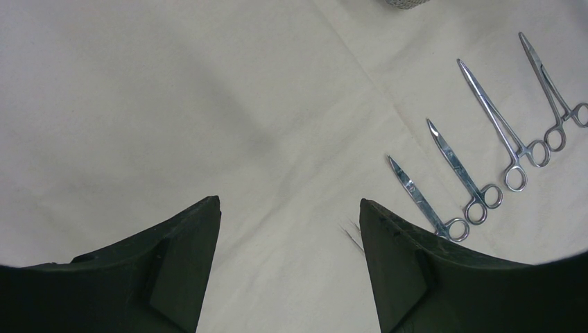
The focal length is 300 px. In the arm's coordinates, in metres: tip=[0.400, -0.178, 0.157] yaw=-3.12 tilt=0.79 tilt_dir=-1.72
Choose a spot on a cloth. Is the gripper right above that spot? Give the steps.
Cloth: at (178, 100)
Going straight down, the gripper lands at: (267, 174)
Error right in the image ≈ -0.077 m
Error up in the image ≈ 0.066 m
Image right, in the arm's axes = (cos(yaw), sin(yaw)) = (cos(-3.12), sin(-3.12)) = (-1.000, -0.022)
Image up, in the arm's axes = (-sin(yaw), cos(yaw)) = (0.022, -1.000)
Move = error right × image right + error up × image up = -0.077 × (-1.000, -0.022) + 0.066 × (0.022, -1.000) = (0.078, -0.064) m
Goal = tip + move = (0.400, -0.178) + (0.078, -0.064) = (0.478, -0.242) m
Length of the move = √(0.078² + (-0.064)²) = 0.101 m
Lined up (within 0.02 m)? 0.101 ≥ 0.02, so no
